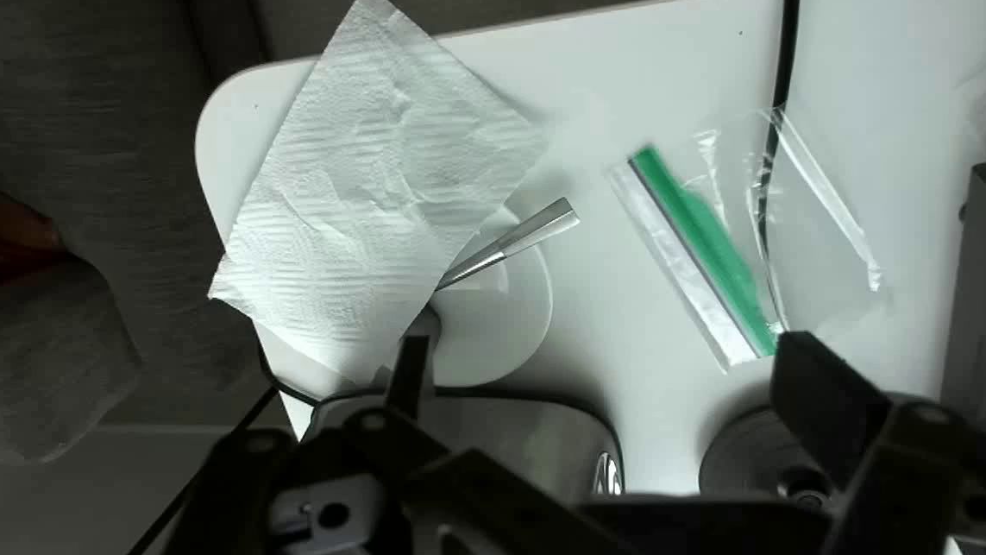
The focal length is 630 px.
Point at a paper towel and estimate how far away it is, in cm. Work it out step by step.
Location: (375, 185)
Opposite edges: (278, 132), (459, 254)
Size in the image = √((459 - 278)² + (254 - 132)²) = 218 px
Actual size ≈ 15.9 cm
Depth = focal length × actual size / size in the image = 630 × 15.9 / 218 = 45.9 cm
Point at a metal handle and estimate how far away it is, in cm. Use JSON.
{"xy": [523, 241], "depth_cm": 42.9}
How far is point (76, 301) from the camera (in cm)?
102.0
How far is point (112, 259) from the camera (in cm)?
105.6
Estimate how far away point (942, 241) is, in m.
0.382
